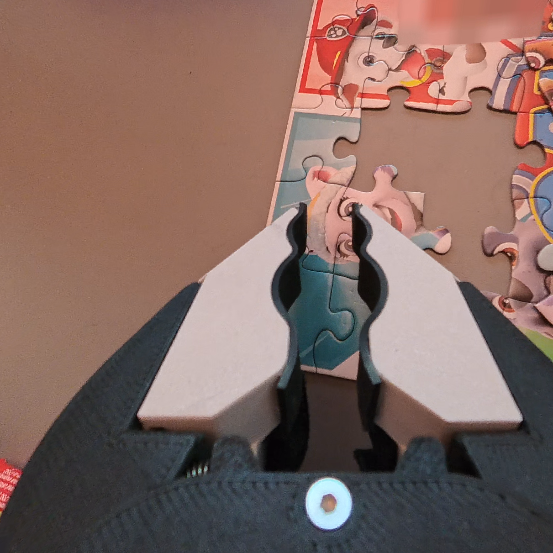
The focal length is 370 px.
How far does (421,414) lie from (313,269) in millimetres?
93

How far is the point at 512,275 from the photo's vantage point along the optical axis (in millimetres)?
125

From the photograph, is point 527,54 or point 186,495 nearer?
point 186,495

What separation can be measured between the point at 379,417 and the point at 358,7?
0.187m

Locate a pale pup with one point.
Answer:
(387, 208)

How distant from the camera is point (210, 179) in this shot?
176 mm

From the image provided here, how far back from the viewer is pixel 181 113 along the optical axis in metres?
0.188

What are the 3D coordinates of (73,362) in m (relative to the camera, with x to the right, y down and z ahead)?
(-0.085, 0.036, 0.180)

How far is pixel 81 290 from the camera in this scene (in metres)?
0.186

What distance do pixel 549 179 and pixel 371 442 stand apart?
12.0 cm

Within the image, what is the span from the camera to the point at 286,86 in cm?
17.2

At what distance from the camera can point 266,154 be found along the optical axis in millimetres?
168

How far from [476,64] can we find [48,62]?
0.763 ft

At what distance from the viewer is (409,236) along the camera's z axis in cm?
14.0

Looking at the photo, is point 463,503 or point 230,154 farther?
point 230,154

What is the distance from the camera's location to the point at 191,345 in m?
0.082

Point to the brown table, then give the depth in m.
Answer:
(130,142), 0.195 m

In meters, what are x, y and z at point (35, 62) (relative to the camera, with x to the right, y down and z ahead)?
(-0.135, -0.125, 0.228)
